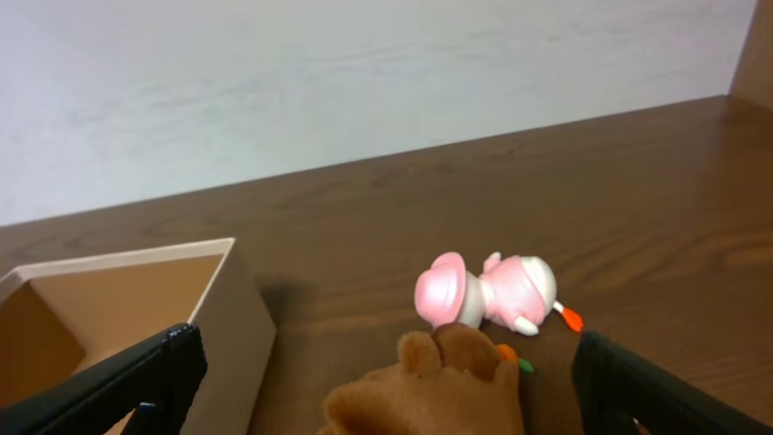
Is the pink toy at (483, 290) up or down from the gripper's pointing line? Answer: down
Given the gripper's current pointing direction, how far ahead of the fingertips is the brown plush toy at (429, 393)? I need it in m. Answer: 0.061
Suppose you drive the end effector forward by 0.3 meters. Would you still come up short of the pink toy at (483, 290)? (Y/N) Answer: N.
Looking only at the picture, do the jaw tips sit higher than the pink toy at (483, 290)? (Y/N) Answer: N.
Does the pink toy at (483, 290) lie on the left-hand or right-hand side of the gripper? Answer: right
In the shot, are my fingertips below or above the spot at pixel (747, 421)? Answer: Above.
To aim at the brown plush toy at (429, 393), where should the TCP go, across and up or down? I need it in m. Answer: right by 0.021, down by 0.081
